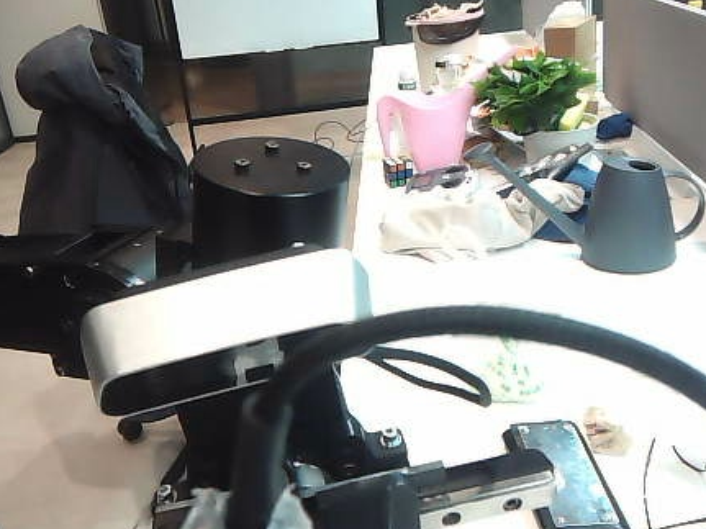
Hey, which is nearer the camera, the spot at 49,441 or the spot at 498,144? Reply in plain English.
Between the spot at 498,144 and the spot at 49,441, the nearer to the camera turns out to be the spot at 498,144.

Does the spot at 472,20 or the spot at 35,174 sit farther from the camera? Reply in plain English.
Of the two, the spot at 472,20 and the spot at 35,174, the farther is the spot at 472,20.

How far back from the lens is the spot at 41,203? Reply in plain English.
From the viewpoint of this photo, the spot at 41,203 is 1.69 m away.

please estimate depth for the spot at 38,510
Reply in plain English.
The estimated depth of the spot at 38,510 from the camera is 2.03 m.

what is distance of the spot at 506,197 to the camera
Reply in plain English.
The spot at 506,197 is at a depth of 1.48 m.

